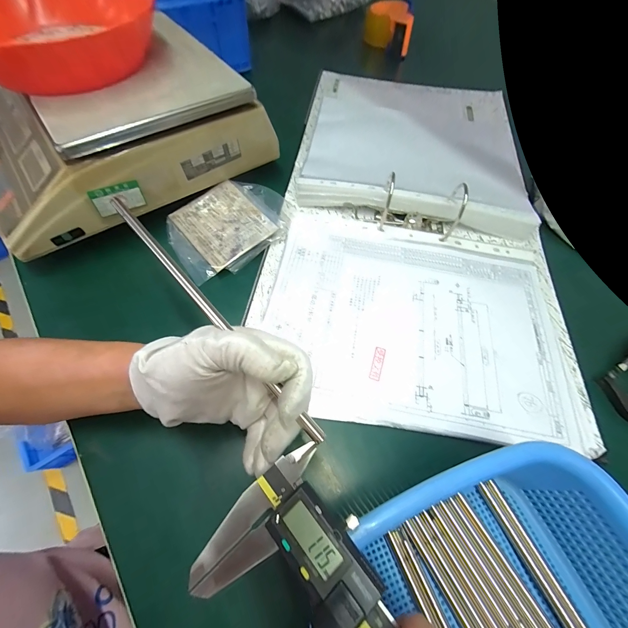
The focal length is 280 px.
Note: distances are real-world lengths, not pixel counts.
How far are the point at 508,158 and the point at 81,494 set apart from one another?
4.198 feet

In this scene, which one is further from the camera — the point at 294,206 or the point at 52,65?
the point at 294,206

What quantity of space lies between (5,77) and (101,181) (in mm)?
107

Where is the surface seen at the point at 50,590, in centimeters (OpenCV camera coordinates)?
(-16.8, 17.7, 18.0)

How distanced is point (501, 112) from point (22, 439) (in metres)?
1.280

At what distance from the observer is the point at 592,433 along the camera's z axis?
254mm

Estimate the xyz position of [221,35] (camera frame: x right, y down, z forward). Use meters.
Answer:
(-0.174, -0.522, 0.528)

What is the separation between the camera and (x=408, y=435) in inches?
9.90

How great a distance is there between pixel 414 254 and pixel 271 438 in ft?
0.890

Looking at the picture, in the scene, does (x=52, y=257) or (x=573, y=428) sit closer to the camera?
(x=573, y=428)

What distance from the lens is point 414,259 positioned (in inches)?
13.28

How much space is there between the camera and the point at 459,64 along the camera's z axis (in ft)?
3.876

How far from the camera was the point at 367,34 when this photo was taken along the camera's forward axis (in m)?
0.603

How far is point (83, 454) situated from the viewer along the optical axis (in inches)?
9.25

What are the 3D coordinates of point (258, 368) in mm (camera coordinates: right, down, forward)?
(-33, 32, 165)

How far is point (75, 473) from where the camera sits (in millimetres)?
826

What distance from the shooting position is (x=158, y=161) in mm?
304

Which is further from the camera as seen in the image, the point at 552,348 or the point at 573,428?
the point at 552,348

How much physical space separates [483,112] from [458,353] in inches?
17.99

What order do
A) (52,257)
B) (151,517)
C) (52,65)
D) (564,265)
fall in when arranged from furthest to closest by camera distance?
(564,265), (52,257), (52,65), (151,517)

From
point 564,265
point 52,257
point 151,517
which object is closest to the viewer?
point 151,517

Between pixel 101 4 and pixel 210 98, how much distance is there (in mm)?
175

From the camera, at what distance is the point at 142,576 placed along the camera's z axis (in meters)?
0.203
